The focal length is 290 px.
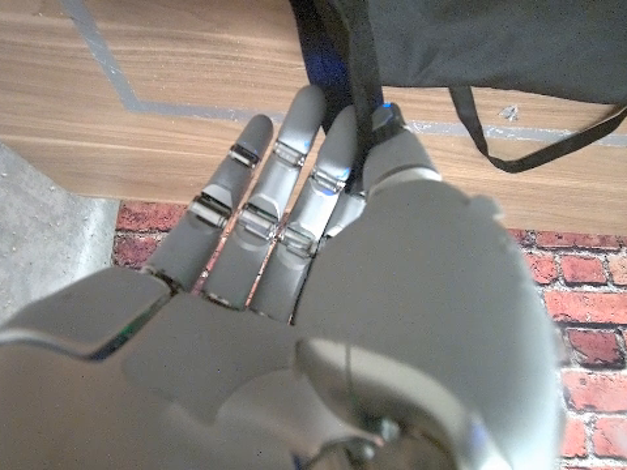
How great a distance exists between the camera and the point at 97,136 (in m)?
0.362

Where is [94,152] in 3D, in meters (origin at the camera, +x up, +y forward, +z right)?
(0.110, 0.392, -0.314)

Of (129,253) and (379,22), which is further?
(129,253)

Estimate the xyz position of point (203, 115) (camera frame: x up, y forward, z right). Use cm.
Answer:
(12.8, 33.0, -12.9)

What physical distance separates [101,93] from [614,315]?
2.938ft

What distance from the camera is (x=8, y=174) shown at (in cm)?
38.3

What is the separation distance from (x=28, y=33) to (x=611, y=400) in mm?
931

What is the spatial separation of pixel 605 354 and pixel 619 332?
0.054 m

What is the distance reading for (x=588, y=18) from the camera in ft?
0.746

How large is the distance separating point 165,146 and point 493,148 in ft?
1.402

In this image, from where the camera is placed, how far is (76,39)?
0.808 feet

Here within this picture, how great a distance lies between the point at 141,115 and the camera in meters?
0.329

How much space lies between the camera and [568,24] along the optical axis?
9.09 inches

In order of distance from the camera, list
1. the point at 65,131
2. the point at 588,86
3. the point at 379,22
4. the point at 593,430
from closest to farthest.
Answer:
the point at 379,22
the point at 588,86
the point at 65,131
the point at 593,430

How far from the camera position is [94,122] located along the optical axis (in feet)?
1.107

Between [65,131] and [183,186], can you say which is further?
[183,186]

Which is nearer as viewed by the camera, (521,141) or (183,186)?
(521,141)

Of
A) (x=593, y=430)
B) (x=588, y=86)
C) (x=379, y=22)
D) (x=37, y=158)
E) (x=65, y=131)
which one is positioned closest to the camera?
(x=379, y=22)

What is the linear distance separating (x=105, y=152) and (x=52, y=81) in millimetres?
118

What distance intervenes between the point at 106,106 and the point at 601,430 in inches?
34.47

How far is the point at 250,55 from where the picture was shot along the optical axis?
0.869 ft

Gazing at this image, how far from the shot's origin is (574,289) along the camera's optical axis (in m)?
0.608

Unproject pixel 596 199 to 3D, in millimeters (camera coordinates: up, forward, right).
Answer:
(53, 514, 454)
